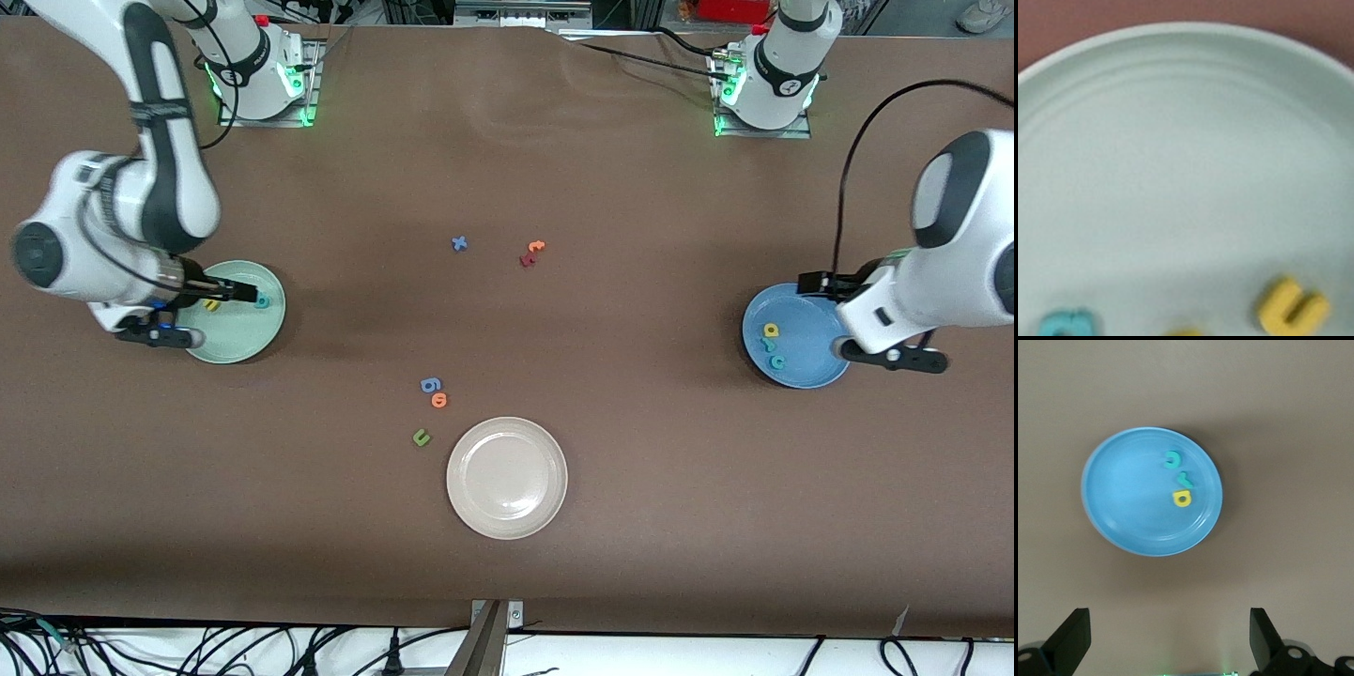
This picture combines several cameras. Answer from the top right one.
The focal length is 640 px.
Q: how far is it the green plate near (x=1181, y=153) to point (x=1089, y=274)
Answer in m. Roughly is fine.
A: approx 0.06 metres
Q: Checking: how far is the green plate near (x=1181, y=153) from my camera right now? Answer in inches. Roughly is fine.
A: 10 inches, roughly.
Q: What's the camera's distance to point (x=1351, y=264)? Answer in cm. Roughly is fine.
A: About 26 centimetres.
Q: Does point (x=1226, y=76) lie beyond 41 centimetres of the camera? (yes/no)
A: no
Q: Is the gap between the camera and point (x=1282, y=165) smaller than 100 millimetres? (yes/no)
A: no
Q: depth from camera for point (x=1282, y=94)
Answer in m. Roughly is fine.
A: It's roughly 0.24 metres from the lens.
